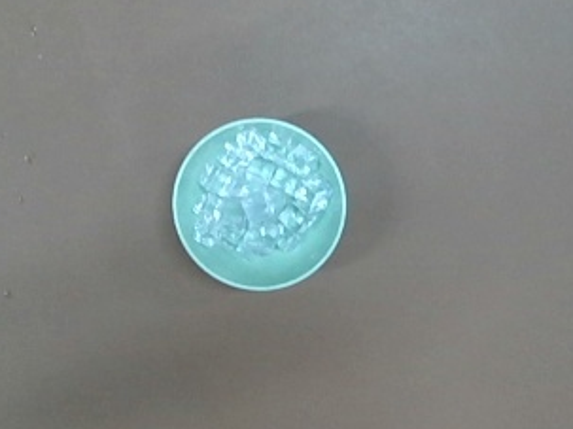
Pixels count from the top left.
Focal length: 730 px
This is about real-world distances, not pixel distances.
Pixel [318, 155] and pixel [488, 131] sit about 0.147 metres from each other.
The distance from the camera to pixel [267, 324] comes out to 0.635 metres.
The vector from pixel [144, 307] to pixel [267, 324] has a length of 0.107 metres.
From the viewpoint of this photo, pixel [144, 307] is 0.637 metres away.
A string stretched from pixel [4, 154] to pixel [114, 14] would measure 0.150 metres.
